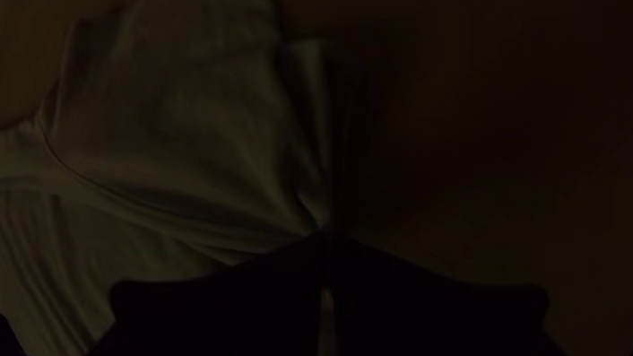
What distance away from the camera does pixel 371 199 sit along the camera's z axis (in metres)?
0.12

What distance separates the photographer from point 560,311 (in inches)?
4.52

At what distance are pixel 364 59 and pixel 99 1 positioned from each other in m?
0.22

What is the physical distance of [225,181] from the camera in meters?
0.12

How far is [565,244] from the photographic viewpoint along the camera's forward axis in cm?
11.5

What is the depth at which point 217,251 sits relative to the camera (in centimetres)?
12.4

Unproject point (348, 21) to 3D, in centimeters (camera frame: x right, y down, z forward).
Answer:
(1.5, -7.5, 13.4)

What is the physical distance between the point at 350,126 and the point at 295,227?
0.04 m

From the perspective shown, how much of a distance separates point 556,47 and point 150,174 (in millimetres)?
210

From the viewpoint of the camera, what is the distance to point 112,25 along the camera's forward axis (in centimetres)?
13.5

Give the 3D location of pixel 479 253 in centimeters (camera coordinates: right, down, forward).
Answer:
(7.4, 3.6, 12.5)

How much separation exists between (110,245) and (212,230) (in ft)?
0.25

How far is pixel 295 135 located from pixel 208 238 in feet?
0.19

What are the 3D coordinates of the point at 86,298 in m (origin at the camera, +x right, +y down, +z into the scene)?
(-0.151, 0.081, 0.148)

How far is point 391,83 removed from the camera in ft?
0.43

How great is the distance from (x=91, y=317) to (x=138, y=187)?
11.4 centimetres

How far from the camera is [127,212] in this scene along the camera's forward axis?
5.19 inches

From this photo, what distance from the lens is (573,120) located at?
0.11 meters
